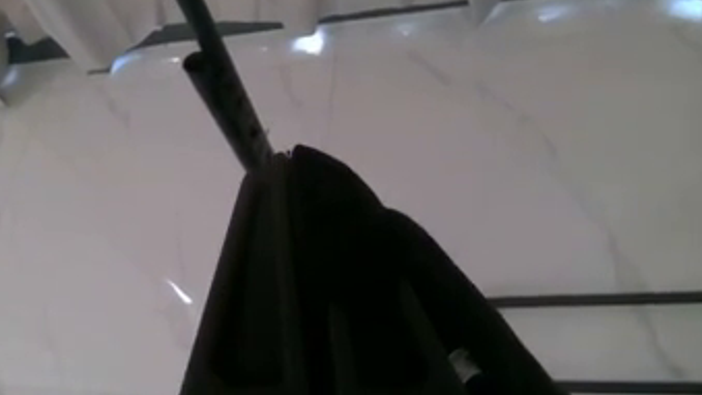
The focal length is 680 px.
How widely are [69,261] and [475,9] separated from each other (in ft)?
3.390

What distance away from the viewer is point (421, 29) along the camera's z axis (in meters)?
1.555

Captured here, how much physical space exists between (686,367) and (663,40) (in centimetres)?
65.5

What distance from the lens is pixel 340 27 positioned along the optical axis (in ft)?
5.259

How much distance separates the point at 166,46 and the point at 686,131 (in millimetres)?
1160

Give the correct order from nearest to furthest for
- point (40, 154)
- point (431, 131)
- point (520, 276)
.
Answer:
point (520, 276) → point (431, 131) → point (40, 154)

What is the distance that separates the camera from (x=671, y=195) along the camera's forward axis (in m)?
1.253

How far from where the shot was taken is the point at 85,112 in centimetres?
163.0

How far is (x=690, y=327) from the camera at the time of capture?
44.56 inches

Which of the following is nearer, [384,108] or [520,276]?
[520,276]

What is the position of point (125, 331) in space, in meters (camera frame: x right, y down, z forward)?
(-0.451, 0.271, 1.296)

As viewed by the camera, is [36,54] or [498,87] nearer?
[498,87]

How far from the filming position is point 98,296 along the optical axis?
4.434 ft

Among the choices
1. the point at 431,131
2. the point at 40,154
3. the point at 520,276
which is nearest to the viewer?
the point at 520,276

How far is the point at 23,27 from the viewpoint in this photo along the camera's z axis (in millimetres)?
1684

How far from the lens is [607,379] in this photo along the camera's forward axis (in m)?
1.113

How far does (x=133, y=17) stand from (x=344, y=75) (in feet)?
1.894

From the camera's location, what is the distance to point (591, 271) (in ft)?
3.957

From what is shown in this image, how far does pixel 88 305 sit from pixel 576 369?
0.923 metres

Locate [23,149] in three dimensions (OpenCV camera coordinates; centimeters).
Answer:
(-83.1, -12.2, 160.5)

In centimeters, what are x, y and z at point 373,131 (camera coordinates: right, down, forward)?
(4.2, -13.9, 144.1)

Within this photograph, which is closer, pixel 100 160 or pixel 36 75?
pixel 100 160

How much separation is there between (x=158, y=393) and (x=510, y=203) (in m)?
0.742
